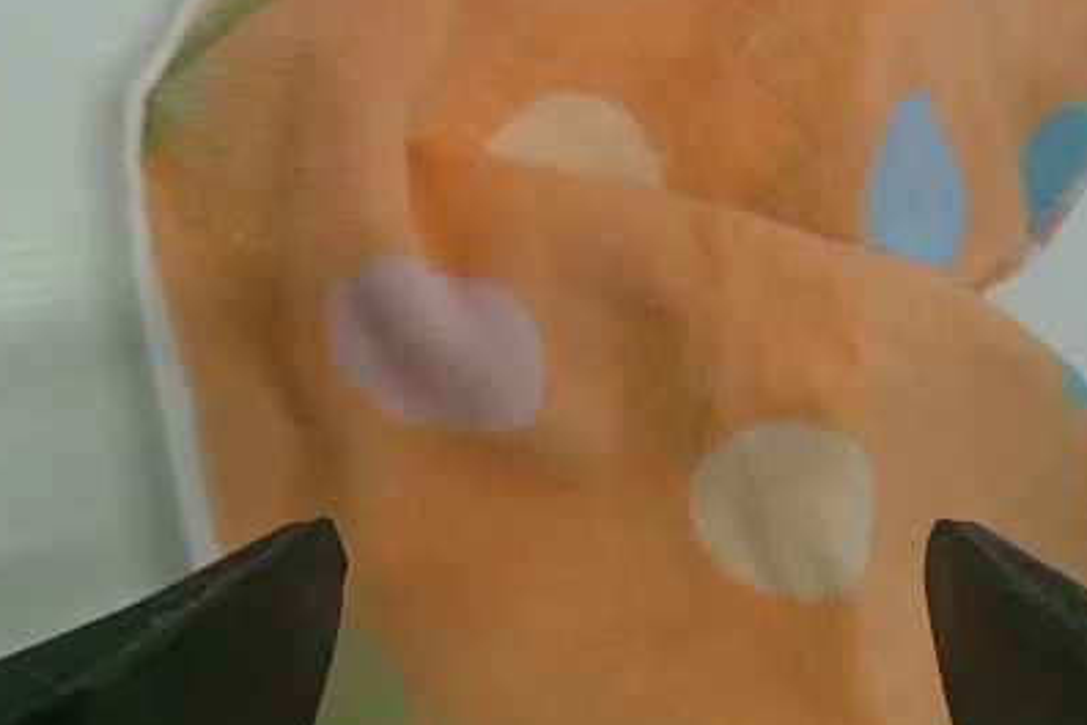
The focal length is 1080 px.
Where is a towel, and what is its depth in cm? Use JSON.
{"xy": [616, 122], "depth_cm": 23.3}
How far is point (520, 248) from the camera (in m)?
0.22
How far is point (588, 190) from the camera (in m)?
0.23
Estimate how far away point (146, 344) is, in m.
0.20
